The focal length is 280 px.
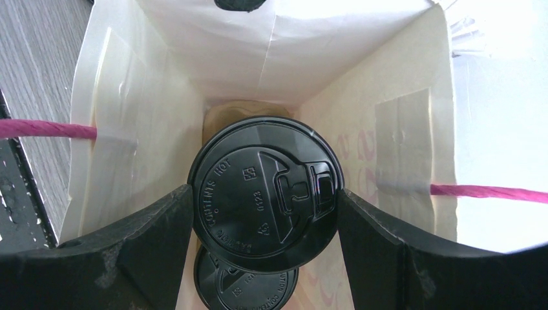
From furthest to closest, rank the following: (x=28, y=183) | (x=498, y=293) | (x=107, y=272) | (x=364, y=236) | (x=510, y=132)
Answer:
(x=510, y=132) → (x=28, y=183) → (x=364, y=236) → (x=107, y=272) → (x=498, y=293)

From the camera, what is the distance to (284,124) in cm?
14.5

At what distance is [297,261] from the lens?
146mm

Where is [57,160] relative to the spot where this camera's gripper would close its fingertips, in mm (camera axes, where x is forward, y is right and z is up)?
(120, -204, 16)

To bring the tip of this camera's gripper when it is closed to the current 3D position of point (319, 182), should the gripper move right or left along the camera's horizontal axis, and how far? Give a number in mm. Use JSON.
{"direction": "right", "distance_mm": 28}

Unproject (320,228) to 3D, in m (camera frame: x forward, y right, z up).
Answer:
(0.144, 0.026, -0.036)

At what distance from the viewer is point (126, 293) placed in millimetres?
77

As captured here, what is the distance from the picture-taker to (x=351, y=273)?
11.9cm

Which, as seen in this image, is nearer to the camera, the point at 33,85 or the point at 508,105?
the point at 33,85

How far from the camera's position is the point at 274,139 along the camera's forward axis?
145 millimetres

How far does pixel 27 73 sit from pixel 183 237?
0.833ft

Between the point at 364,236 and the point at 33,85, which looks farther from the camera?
the point at 33,85

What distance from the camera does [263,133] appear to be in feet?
0.476

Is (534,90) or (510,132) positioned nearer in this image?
(534,90)

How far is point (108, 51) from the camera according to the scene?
0.118m

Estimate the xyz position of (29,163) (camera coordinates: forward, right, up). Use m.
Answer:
(0.258, -0.225, -0.004)

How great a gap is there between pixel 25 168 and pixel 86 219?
8.38 inches

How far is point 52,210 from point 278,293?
0.777 ft

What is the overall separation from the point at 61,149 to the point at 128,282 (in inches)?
10.16

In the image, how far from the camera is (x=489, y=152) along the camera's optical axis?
23.04 inches

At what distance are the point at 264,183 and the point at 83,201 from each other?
7.9cm

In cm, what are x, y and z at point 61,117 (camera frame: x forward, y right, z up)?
(27.1, -20.5, 4.1)

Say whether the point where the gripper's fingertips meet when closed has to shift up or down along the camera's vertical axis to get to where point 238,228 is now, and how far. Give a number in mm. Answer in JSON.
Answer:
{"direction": "down", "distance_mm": 19}

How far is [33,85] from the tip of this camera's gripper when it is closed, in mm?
260

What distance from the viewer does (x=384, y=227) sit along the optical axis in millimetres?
90

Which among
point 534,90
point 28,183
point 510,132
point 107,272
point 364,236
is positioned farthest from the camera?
point 510,132

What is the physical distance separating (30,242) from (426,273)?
0.330 metres
